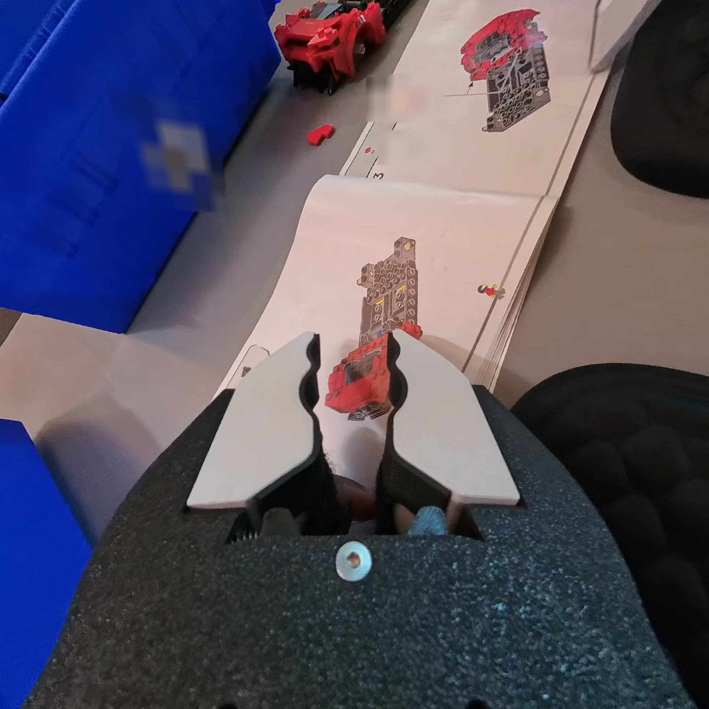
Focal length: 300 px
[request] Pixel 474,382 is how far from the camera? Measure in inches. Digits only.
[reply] 5.1
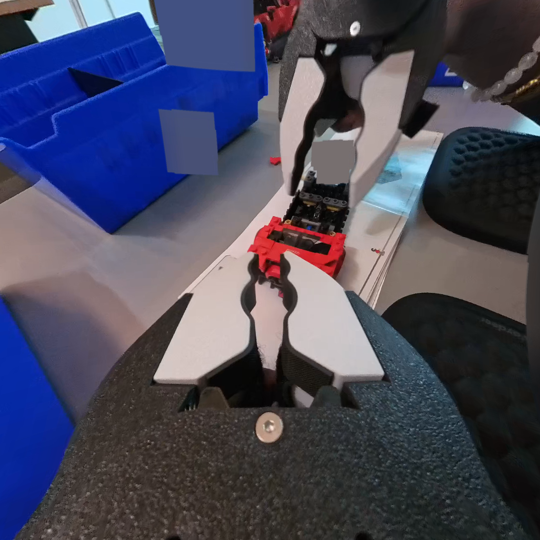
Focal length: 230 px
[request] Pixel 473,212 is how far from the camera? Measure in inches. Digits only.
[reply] 7.8
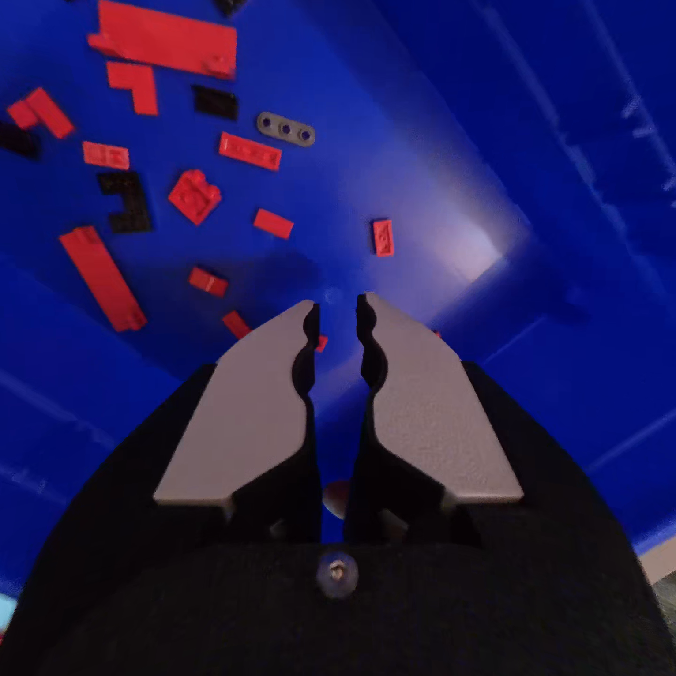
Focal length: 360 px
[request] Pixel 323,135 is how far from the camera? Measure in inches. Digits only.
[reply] 5.8
